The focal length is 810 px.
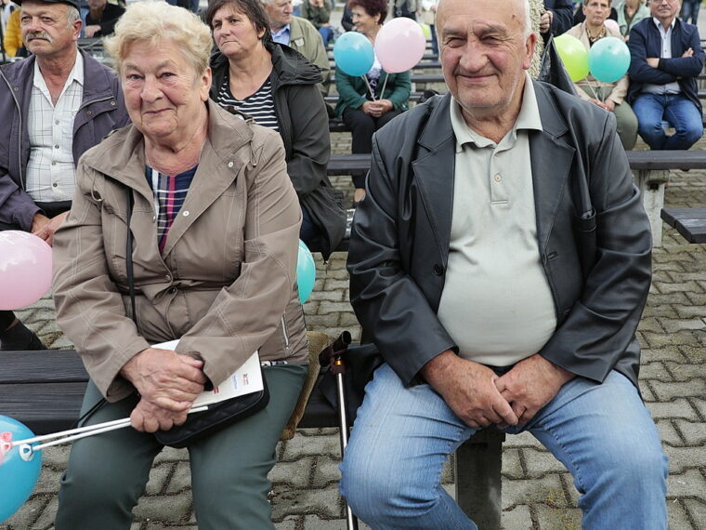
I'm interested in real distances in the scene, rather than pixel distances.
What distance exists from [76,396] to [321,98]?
2089 millimetres

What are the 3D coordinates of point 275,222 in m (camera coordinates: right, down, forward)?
(-0.23, -0.12, 2.39)

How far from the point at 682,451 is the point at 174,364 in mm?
2002

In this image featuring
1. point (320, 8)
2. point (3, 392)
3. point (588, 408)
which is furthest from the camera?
point (320, 8)

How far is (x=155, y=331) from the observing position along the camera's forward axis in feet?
7.87

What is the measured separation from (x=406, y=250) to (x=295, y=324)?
0.44 m

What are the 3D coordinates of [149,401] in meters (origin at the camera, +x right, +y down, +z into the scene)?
(-0.53, 0.35, 2.13)

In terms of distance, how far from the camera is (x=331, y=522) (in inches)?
108

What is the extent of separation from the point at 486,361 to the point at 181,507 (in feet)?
4.22

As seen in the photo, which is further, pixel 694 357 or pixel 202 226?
pixel 694 357

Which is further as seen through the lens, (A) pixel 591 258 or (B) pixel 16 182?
(B) pixel 16 182

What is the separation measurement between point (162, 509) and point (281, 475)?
44 centimetres

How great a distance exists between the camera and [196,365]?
2.15m

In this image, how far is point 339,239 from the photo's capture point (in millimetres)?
4106

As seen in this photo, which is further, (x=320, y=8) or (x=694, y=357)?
(x=320, y=8)

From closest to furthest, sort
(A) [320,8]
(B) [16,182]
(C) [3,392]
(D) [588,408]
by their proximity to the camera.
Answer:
(D) [588,408], (C) [3,392], (B) [16,182], (A) [320,8]

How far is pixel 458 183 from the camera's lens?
7.45ft

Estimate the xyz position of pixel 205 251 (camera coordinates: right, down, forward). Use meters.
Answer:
(-0.42, -0.04, 2.34)

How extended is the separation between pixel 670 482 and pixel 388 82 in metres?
4.31

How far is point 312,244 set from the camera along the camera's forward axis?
4079 millimetres

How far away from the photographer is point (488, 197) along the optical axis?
2246mm

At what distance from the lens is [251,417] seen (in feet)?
7.31

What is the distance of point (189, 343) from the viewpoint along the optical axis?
7.21 ft
